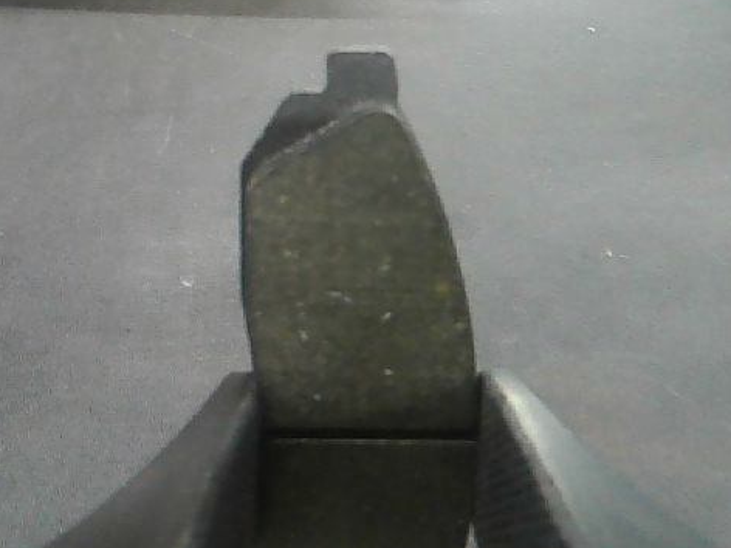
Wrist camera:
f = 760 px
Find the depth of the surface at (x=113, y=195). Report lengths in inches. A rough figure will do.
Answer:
I'd say 21 inches.
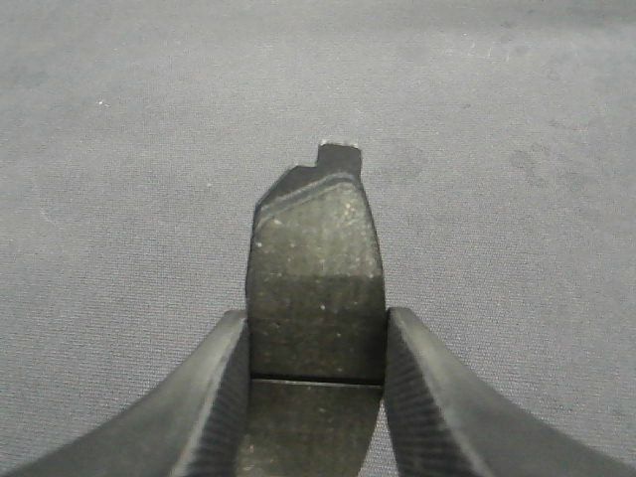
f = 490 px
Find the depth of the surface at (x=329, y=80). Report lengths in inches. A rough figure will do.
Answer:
I'd say 20 inches.
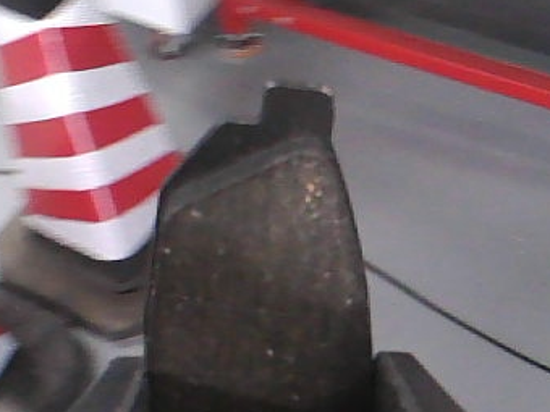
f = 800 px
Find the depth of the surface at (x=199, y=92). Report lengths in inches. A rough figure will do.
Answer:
I'd say 68 inches.
